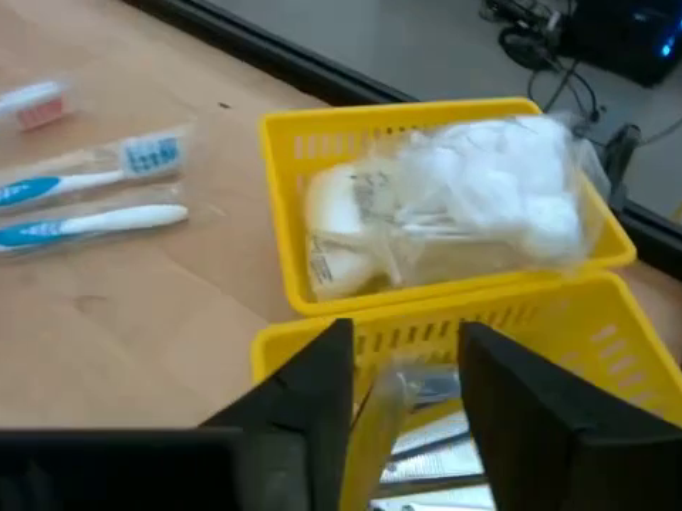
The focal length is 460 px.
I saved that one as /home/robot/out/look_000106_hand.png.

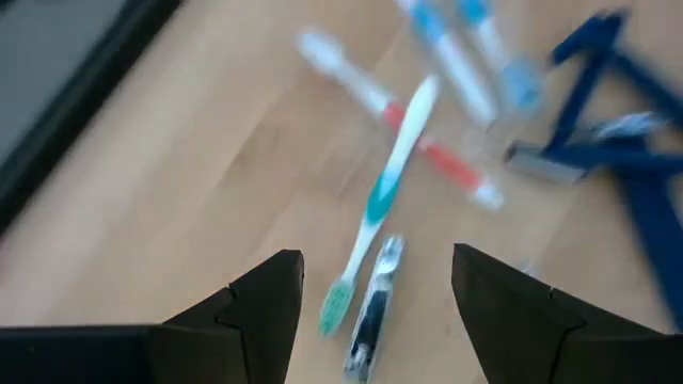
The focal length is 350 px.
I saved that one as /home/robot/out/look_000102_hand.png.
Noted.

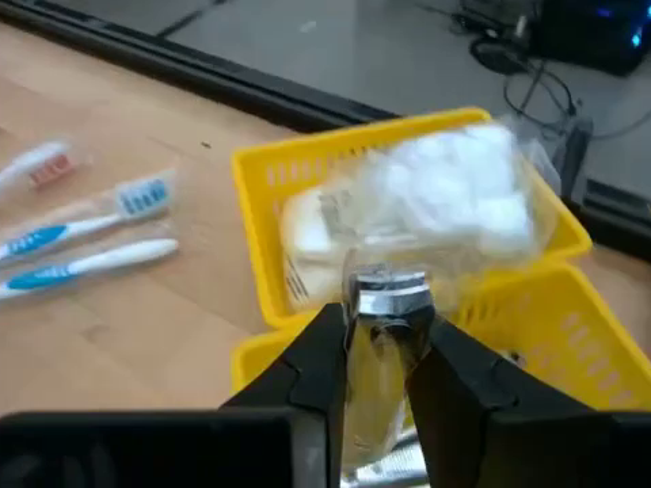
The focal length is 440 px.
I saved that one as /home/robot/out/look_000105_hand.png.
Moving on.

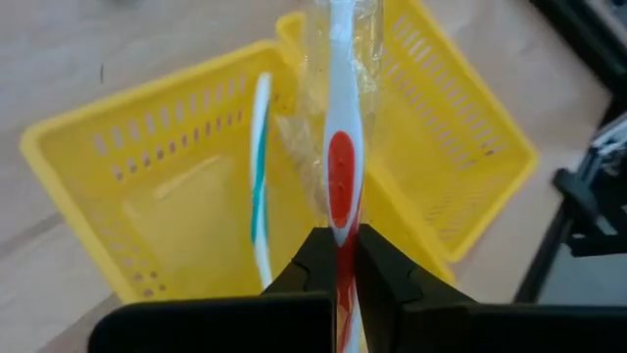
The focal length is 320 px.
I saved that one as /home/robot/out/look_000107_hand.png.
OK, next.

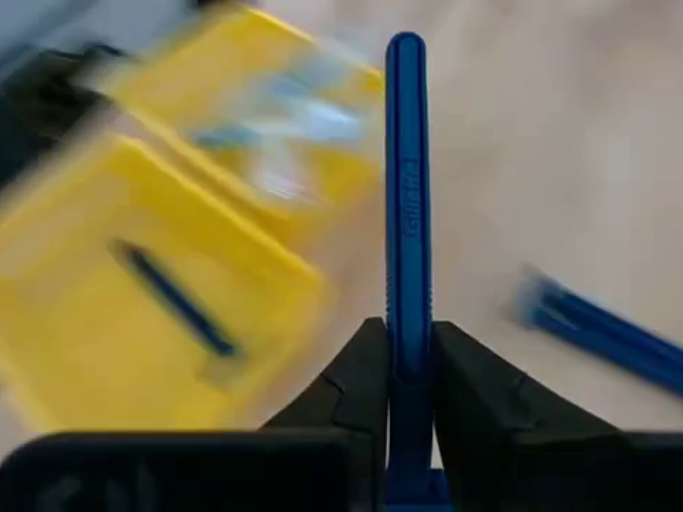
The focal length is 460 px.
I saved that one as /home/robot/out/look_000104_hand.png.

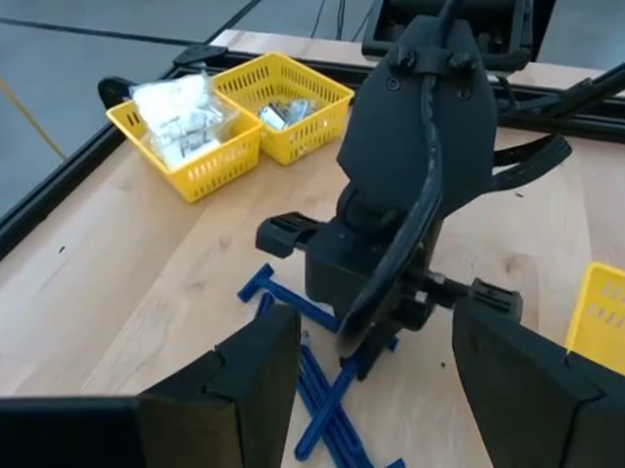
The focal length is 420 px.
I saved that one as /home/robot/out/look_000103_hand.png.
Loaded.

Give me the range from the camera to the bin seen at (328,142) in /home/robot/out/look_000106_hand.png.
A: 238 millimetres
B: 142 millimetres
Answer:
A
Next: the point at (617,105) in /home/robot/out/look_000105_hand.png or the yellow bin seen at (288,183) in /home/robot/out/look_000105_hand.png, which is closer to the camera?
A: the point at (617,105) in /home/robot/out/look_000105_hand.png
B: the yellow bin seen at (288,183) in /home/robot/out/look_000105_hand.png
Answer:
B
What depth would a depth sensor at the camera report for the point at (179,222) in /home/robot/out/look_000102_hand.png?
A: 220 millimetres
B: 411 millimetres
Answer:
A
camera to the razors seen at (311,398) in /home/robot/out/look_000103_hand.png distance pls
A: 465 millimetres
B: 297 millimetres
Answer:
B
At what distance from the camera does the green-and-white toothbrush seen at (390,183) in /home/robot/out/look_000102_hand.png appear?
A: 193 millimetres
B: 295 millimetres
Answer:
A
